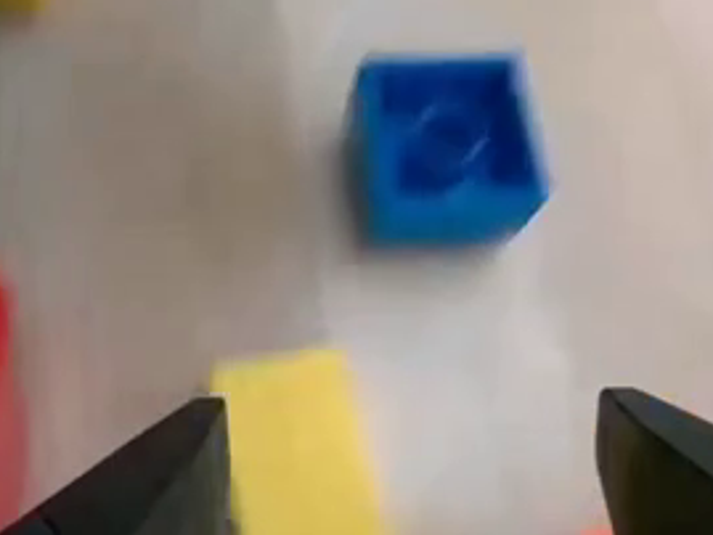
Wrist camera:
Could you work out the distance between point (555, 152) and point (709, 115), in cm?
Approx. 3.6 cm.
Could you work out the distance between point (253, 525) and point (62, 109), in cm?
Approx. 7.9 cm.
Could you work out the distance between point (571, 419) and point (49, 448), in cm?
Approx. 8.8 cm.
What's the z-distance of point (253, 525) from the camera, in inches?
Approx. 5.3 in.
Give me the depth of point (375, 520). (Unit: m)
Approx. 0.140 m.
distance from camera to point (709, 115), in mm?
Approx. 176 mm.
